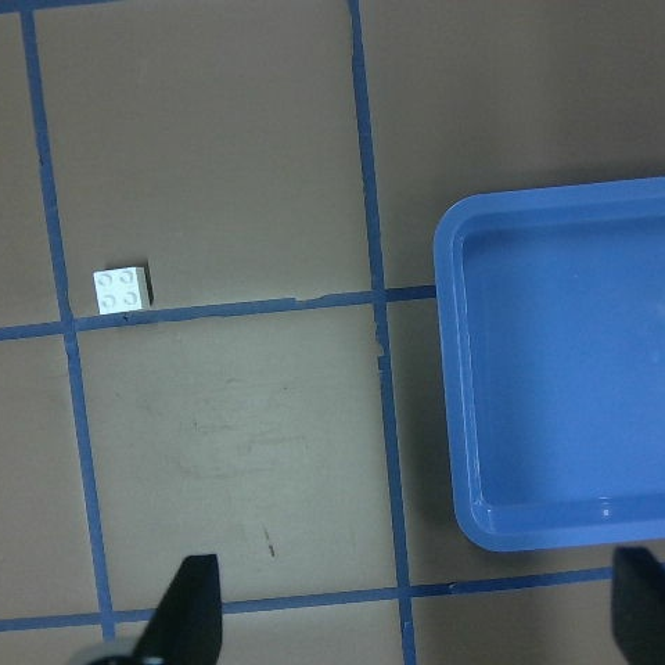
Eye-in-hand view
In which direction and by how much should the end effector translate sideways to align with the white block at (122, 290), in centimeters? left: 19.1
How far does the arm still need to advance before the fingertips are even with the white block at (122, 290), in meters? 0.322
